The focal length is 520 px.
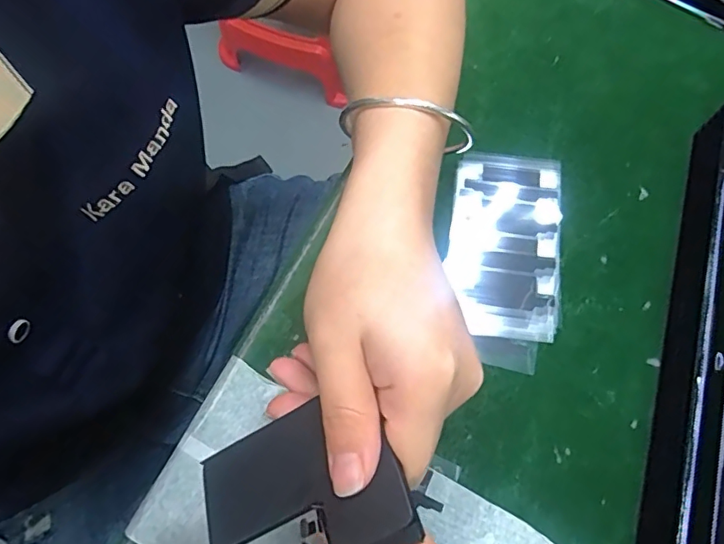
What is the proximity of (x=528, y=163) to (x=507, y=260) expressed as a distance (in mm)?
62

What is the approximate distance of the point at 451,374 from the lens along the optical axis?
0.174m

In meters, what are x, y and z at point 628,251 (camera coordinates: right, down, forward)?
(0.144, -0.011, 0.281)

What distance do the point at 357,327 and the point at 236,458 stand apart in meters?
0.078

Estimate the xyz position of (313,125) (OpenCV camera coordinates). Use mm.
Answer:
(-111, -330, 1178)

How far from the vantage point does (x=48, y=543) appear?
1.449 ft

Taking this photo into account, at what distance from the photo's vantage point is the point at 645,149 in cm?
30.4

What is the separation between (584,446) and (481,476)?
0.052 m

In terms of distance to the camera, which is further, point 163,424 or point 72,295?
point 163,424

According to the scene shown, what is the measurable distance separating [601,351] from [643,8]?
233 mm

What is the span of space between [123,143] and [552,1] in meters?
0.285

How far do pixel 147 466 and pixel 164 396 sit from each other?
0.200 feet

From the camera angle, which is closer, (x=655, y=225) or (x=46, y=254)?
(x=46, y=254)

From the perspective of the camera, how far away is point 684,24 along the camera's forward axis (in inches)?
13.11

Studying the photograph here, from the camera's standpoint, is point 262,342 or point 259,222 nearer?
point 262,342

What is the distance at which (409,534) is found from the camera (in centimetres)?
16.1

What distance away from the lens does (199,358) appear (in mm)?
472

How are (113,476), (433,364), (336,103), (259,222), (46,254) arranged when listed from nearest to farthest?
(433,364), (46,254), (113,476), (259,222), (336,103)

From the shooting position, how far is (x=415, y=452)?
172 millimetres

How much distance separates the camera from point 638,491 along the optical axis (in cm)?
24.4

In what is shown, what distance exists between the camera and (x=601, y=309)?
272 mm

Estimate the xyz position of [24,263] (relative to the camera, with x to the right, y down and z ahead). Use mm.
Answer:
(-152, -4, 236)

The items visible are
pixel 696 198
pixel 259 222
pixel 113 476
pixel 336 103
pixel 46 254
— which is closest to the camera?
pixel 46 254
